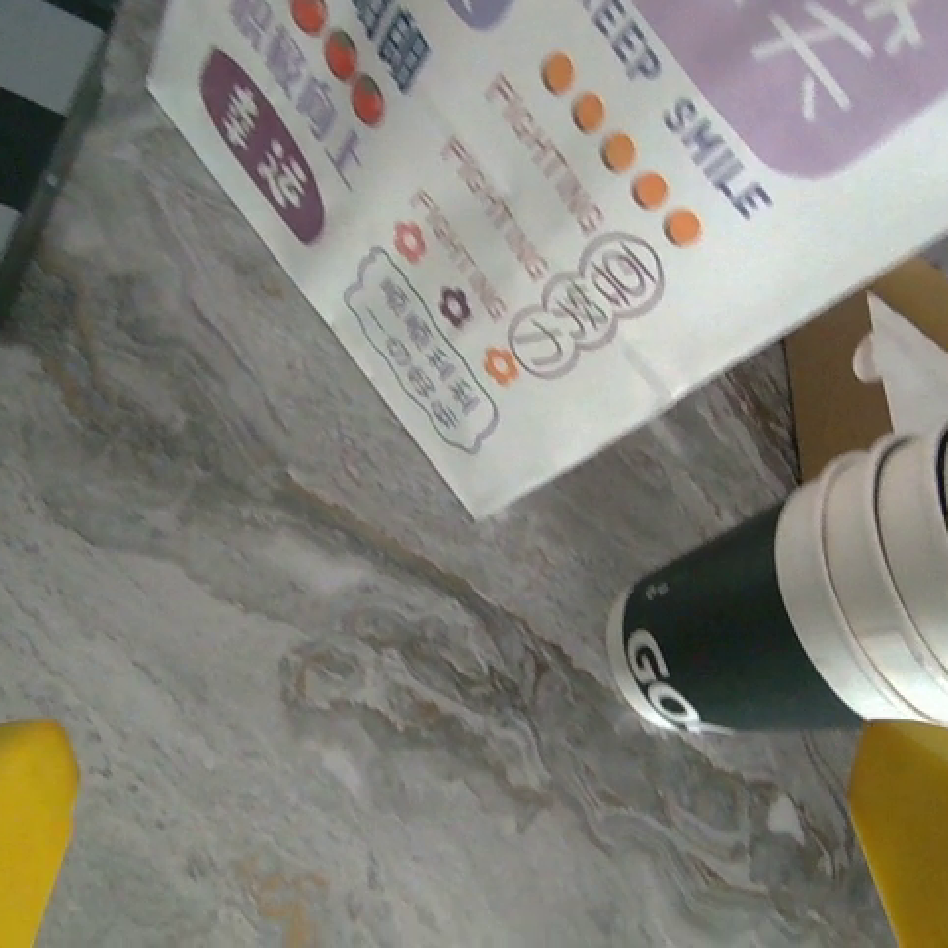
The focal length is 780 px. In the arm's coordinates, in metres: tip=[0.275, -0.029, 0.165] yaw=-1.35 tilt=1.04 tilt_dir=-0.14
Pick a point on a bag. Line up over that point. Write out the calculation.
Bag: at (548, 212)
Spot straight below the gripper: (173, 831)
Error right in the image ≈ 0.045 m
Error up in the image ≈ 0.144 m
Image right, in the arm's axes = (cos(yaw), sin(yaw)) = (cos(-1.35), sin(-1.35)) = (0.219, -0.976)
Image up, in the arm's axes = (-sin(yaw), cos(yaw)) = (0.976, 0.219)
Move = error right · image right + error up · image up = 0.045 · (0.219, -0.976) + 0.144 · (0.976, 0.219) = (0.150, -0.012) m
Goal = tip + move = (0.275, -0.029) + (0.150, -0.012) = (0.425, -0.041) m
Length of the move = √(0.150² + (-0.012)²) = 0.150 m
Lined up already (within 0.02 m)? 0.150 ≥ 0.02, so no
